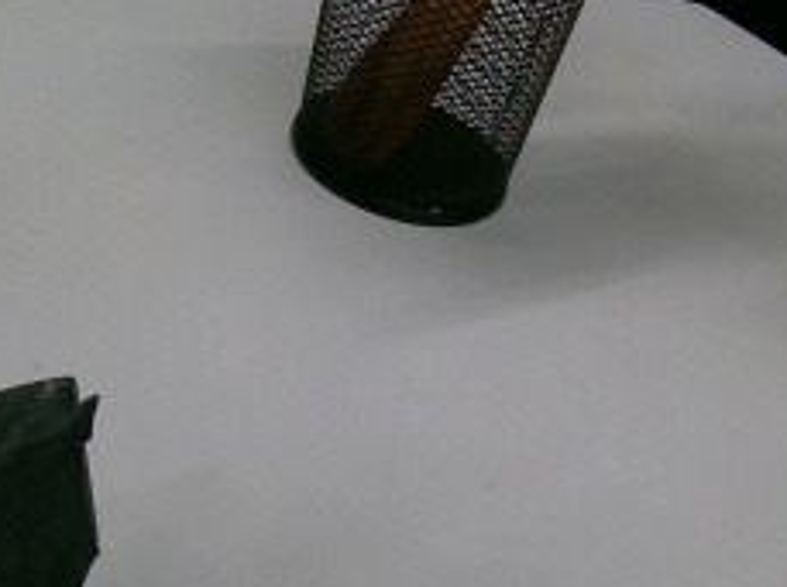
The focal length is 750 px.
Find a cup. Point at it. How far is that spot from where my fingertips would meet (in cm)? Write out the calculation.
Where the fingertips would meet: at (472, 418), depth ≈ 11.2 cm
Cup: at (434, 97), depth ≈ 22.7 cm
Forward = object depth - fingertip depth = 22.7 - 11.2 = 11.5 cm
Right of the fingertips ≈ -0.1 cm
Down from the fingertips ≈ -9.6 cm
Straight-line distance = √(forward² + right² + down²) = √(11.5² + (-0.1)² + (-9.6)²) = 15.0 cm
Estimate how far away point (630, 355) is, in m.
0.24
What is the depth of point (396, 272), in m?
0.23
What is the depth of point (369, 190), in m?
0.25
